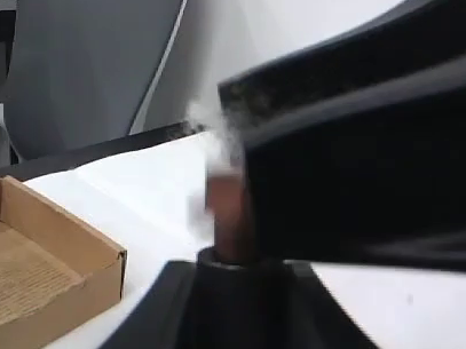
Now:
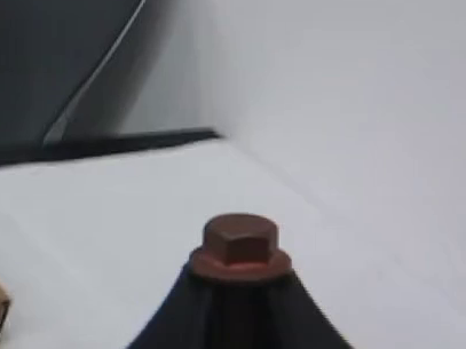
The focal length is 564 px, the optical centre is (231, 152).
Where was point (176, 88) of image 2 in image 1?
[236, 69]
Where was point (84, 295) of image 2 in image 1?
[190, 248]
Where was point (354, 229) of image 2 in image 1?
hidden
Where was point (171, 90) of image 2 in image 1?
[231, 72]
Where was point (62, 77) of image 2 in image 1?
[129, 83]
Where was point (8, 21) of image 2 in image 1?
[71, 47]
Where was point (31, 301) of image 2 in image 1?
[144, 258]
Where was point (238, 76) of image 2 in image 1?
[292, 38]
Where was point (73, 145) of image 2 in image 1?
[152, 133]
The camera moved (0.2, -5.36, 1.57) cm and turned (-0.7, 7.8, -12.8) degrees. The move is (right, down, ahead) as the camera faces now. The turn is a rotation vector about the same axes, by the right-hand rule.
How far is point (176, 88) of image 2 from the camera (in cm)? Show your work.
Same point in image 1: (236, 69)
Lens distortion: small
Corrected for the turn = (236, 69) rotated by (0.7, -7.8, 12.8) degrees = (179, 56)
Disparity in y = 56 - 88 = -32 px
Pixels from centre = 56 - 152 = -96 px
Depth = (focal length * move down - pixels from centre * move ahead) / disparity = (564 * (-5.36) - (-96) * 1.57) / (-32) = (-3023.04 - (-150.72)) / (-32) = -2872.32 / (-32) = 89.8 cm
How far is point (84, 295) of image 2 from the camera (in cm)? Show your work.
Same point in image 1: (190, 248)
Lens distortion: small
Corrected for the turn = (190, 248) rotated by (0.7, -7.8, 12.8) degrees = (92, 223)
Disparity in y = 223 - 295 = -72 px
Pixels from centre = 223 - 152 = 71 px
Depth = (focal length * move down - pixels from centre * move ahead) / disparity = (564 * (-5.36) - 71 * 1.57) / (-72) = (-3023.04 - 111.47) / (-72) = -3134.51 / (-72) = 43.5 cm
